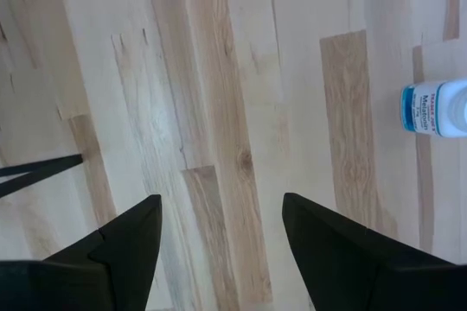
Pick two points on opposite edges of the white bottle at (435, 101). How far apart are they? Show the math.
Actual size ≈ 4.8 cm
Edge pixels: (435, 82), (435, 135)
Size in the image = 135 - 82 = 53 px
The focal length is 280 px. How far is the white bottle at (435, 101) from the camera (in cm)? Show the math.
Distance = focal length × actual size / size in the image = 280 × 4.8 / 53 = 25.4 cm
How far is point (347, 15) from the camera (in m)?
0.285
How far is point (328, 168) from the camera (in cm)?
32.0
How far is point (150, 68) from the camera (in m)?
0.312
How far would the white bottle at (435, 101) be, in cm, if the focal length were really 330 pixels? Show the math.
Distance = focal length × actual size / size in the image = 330 × 4.8 / 53 = 29.9 cm
